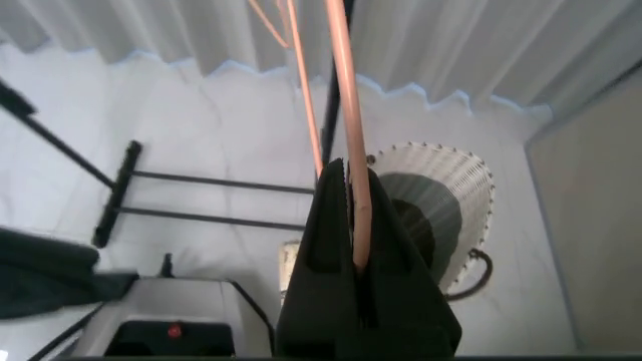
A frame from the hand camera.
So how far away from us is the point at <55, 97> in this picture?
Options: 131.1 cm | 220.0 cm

131.1 cm

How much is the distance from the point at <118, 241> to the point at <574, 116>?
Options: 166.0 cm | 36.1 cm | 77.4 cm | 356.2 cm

166.0 cm

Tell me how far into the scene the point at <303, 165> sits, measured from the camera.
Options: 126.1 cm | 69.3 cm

126.1 cm

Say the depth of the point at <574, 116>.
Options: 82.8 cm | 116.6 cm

116.6 cm

